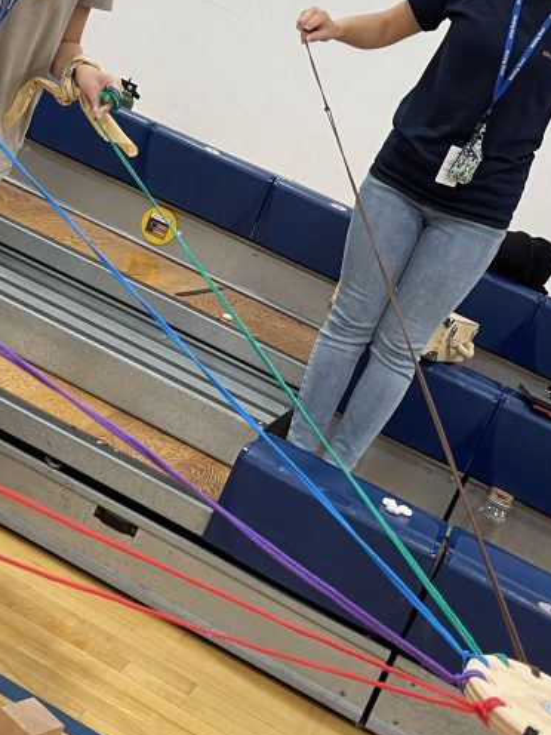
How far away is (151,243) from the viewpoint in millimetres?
4113

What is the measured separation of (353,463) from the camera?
8.76ft

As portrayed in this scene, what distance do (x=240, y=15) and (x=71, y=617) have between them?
2974 mm

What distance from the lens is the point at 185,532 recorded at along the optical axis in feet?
8.36

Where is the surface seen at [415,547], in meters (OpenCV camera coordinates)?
(0.29, 0.37, 2.38)

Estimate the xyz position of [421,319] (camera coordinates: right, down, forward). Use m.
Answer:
(0.32, -0.11, 2.46)

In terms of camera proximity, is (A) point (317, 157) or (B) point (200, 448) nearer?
(B) point (200, 448)

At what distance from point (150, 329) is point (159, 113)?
62.1 inches

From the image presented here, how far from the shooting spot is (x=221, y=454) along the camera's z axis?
293cm

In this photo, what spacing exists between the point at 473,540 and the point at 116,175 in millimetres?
2070

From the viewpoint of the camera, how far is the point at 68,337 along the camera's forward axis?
302cm

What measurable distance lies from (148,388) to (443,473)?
89 centimetres

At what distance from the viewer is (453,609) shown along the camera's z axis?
2.42 meters

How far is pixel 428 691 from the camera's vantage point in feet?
7.96

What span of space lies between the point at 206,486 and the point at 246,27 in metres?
2.48

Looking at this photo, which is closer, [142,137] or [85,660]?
[85,660]

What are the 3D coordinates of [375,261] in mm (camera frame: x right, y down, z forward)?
(213, -228, 2405)

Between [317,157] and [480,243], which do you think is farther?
[317,157]

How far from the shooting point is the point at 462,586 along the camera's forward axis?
93.9 inches

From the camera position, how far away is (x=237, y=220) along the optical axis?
3991 millimetres

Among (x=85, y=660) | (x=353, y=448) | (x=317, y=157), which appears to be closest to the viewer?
(x=85, y=660)

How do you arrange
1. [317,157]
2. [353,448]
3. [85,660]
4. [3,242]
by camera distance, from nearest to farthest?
[85,660] < [353,448] < [3,242] < [317,157]

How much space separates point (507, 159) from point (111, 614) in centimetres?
126
